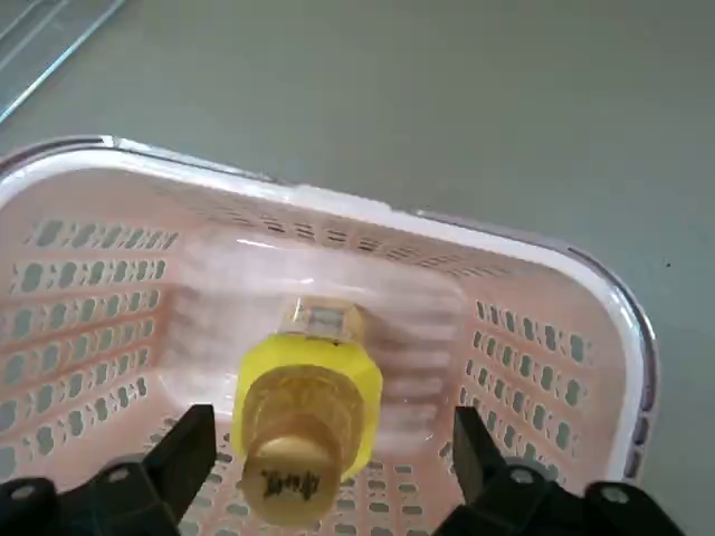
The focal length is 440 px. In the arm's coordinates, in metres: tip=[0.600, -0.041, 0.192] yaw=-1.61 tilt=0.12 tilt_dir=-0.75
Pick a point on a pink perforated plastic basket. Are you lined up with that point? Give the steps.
Pink perforated plastic basket: at (550, 351)
Going straight down, the gripper lands at: (336, 414)
Error right in the image ≈ 0.116 m
Error up in the image ≈ 0.005 m
Image right, in the arm's axes = (cos(yaw), sin(yaw)) = (cos(-1.61), sin(-1.61)) = (-0.039, -0.999)
Image up, in the arm's axes = (-sin(yaw), cos(yaw)) = (0.999, -0.039)
Move = error right × image right + error up × image up = 0.116 × (-0.039, -0.999) + 0.005 × (0.999, -0.039) = (0.000, -0.116) m
Target = tip + move = (0.600, -0.041) + (0.000, -0.116) = (0.600, -0.157) m
Length of the move = √(0.000² + (-0.116)²) = 0.116 m
Lined up (within 0.02 m)? 0.116 ≥ 0.02, so no
